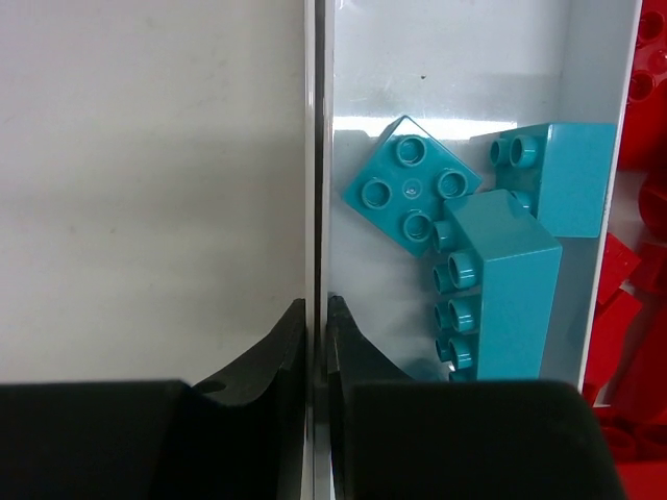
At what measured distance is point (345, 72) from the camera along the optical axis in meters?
0.15

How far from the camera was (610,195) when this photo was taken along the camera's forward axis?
0.13 meters

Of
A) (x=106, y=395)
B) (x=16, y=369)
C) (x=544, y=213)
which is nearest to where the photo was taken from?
(x=106, y=395)

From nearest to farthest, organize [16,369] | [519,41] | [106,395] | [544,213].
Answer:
[106,395] → [544,213] → [519,41] → [16,369]

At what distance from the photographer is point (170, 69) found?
0.14 metres

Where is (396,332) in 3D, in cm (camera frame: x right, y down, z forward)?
(2.5, 3.2, 16.6)

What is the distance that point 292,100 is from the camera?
14.4 cm

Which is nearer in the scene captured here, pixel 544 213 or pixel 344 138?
pixel 544 213

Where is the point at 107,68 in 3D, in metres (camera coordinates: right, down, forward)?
(-0.078, -0.064, 0.140)

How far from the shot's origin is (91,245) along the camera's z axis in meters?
0.15

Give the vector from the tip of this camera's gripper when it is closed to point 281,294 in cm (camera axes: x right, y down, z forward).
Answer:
(-1.6, -0.3, 1.1)

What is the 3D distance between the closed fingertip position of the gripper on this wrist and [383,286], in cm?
2.8

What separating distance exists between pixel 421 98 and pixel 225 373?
11.7 cm

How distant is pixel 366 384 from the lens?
0.112ft

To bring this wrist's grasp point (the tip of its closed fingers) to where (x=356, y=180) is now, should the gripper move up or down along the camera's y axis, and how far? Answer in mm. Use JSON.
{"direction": "up", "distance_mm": 43}

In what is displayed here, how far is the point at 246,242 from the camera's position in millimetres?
155

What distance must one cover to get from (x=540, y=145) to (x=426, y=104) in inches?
1.74

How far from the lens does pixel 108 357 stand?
0.17 meters

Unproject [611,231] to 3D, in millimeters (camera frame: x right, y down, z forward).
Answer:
(104, -8, 154)

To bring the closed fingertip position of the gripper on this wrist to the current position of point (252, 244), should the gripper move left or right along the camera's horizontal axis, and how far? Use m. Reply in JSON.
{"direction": "left", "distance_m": 0.026}

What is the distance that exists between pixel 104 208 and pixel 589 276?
175 millimetres

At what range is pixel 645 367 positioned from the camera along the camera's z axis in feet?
0.51

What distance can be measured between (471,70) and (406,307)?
92mm

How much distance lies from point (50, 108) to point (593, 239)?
0.19 metres

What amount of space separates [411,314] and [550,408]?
0.438 ft

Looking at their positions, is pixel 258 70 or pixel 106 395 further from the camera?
pixel 258 70

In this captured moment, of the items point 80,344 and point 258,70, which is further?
point 80,344
